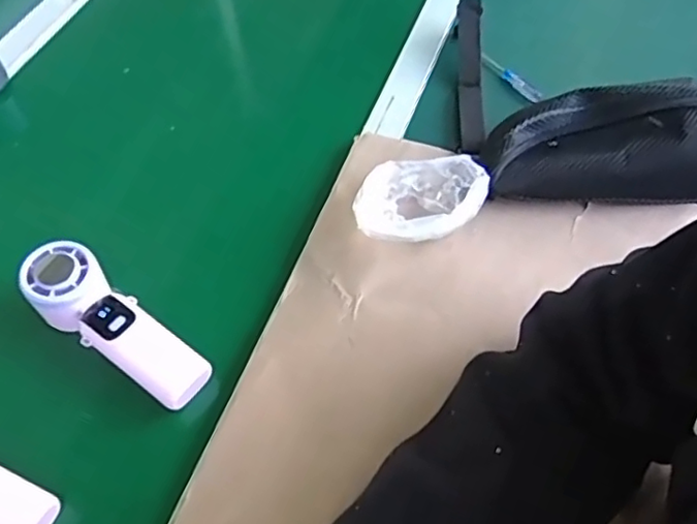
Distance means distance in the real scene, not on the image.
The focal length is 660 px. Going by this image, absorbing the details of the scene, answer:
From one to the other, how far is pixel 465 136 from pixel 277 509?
387 millimetres

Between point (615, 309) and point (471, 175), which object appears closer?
point (615, 309)

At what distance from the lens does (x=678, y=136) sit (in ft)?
1.84

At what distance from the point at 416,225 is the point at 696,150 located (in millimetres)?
260

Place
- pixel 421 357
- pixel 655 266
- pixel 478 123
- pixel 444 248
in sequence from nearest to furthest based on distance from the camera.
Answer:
pixel 655 266, pixel 421 357, pixel 444 248, pixel 478 123

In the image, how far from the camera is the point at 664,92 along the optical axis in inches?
22.43

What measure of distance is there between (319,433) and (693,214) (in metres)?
0.38

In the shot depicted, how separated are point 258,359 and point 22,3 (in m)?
0.60

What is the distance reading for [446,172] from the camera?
0.57m

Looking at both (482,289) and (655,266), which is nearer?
(655,266)

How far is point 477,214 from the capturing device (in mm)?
564

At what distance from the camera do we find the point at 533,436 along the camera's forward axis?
1.271 feet

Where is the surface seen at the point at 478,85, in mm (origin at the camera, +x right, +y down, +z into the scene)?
(136, -184, 681)

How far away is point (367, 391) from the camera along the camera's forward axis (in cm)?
48.6

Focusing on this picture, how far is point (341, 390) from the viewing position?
485 mm

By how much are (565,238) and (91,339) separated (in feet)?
1.29

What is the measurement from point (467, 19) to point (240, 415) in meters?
0.49

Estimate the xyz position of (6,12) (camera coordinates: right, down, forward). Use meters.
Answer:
(-0.408, -0.298, 0.809)

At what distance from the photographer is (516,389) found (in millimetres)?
406

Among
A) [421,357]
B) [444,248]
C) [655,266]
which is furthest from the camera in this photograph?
[444,248]

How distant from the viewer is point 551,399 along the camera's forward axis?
0.39m

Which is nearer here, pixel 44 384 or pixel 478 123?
pixel 44 384

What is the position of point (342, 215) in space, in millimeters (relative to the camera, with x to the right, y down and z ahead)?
(-5, -41, 576)
